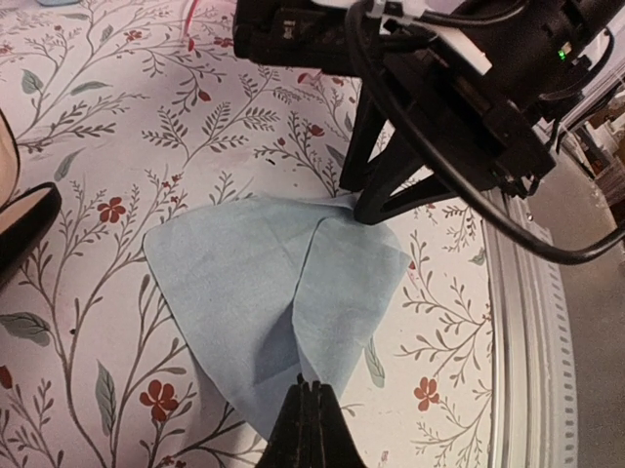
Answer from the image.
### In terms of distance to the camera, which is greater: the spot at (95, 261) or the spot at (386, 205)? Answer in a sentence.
Between the spot at (95, 261) and the spot at (386, 205), the more distant from the lens is the spot at (386, 205).

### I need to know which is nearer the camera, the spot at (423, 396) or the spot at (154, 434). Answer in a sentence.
Looking at the spot at (423, 396) and the spot at (154, 434), the camera sits closer to the spot at (154, 434).

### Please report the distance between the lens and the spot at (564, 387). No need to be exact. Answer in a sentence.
The z-distance from the camera to the spot at (564, 387) is 8 inches.

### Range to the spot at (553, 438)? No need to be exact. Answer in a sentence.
The z-distance from the camera to the spot at (553, 438) is 7 inches.

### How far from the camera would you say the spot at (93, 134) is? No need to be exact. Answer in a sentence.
The spot at (93, 134) has a depth from the camera of 6 inches.

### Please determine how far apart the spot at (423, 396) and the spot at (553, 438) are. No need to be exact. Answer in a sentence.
The spot at (423, 396) and the spot at (553, 438) are 6 inches apart.

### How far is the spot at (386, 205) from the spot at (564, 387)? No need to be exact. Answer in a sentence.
The direct distance between the spot at (386, 205) and the spot at (564, 387) works out to 9 inches.

